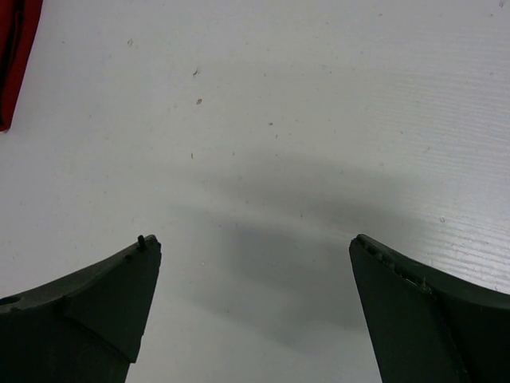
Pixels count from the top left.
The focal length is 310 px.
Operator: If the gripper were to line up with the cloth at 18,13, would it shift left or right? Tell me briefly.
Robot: To grasp the cloth at 18,13, the jaws have to slide left.
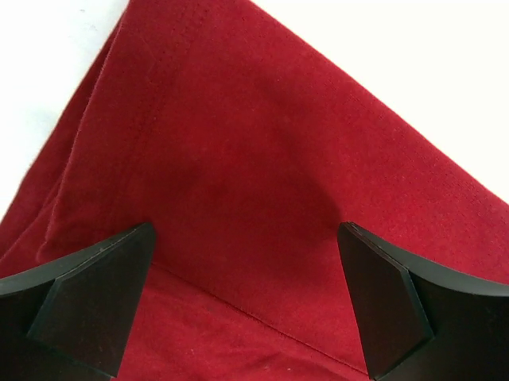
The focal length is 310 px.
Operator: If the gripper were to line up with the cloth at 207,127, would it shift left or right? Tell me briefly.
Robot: To grasp the cloth at 207,127, the jaws have to slide left.
